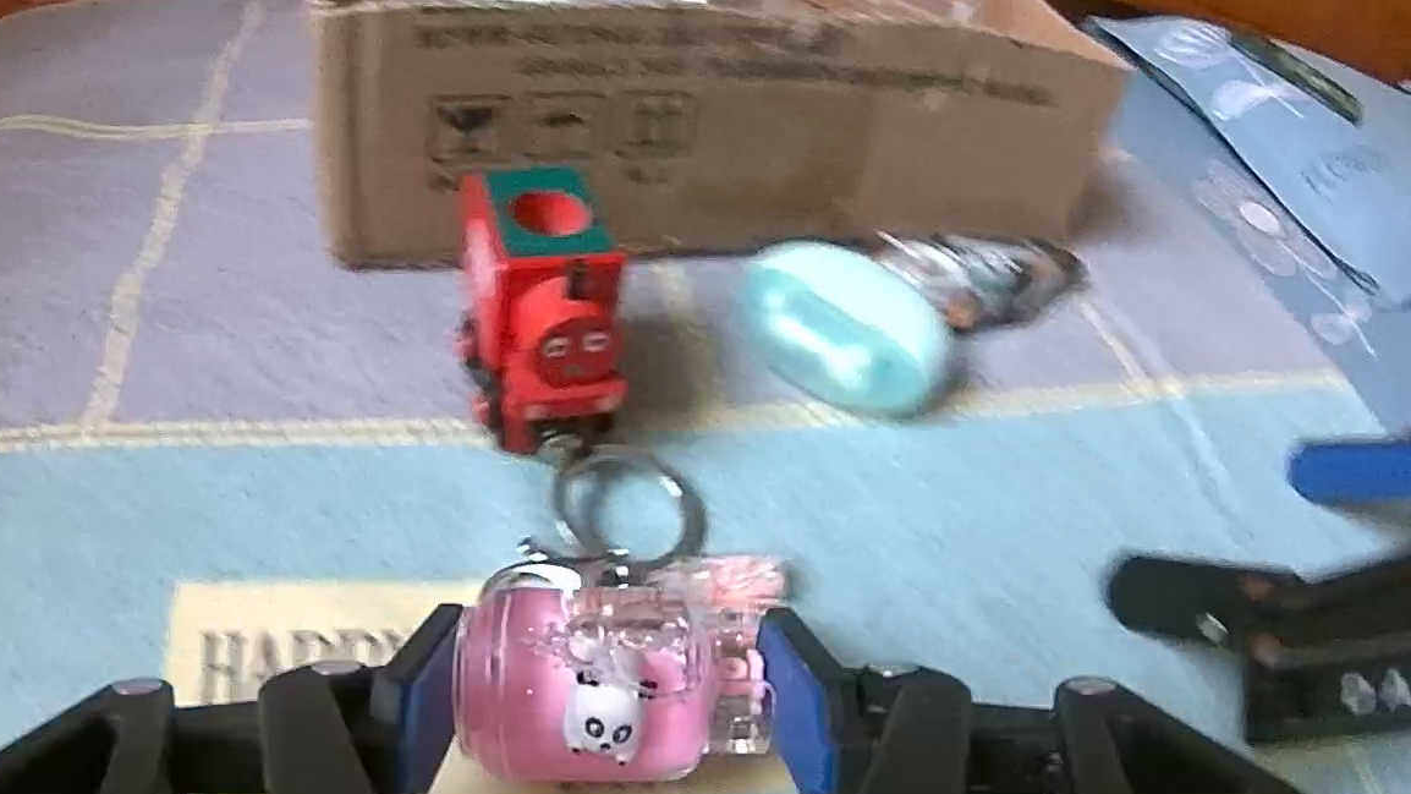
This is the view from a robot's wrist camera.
Looking through the camera, the cardboard box is about 0.236 meters away.
In real life, the red toy train is about 0.060 meters long.
The z-distance from the camera to the red toy train is 0.180 meters.
